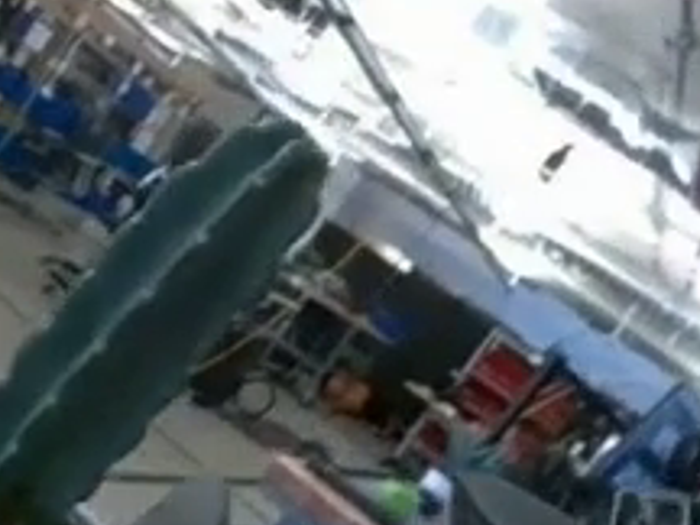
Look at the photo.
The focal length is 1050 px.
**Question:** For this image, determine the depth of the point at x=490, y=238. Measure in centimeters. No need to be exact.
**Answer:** From where the picture was taken, the point at x=490, y=238 is about 550 cm away.

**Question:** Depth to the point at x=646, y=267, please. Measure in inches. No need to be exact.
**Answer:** The point at x=646, y=267 appears at a camera distance of 211 in.

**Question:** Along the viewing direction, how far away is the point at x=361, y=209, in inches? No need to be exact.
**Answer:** Along the camera's viewing axis, the point at x=361, y=209 is 222 in out.

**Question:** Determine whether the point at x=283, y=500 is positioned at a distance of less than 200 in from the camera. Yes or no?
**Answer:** Yes.

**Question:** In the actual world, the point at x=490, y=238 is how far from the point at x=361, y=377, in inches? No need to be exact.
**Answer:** Between the point at x=490, y=238 and the point at x=361, y=377, the distance is 39 in.

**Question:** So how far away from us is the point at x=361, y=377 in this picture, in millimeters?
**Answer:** In camera coordinates, the point at x=361, y=377 has a depth of 5506 mm.

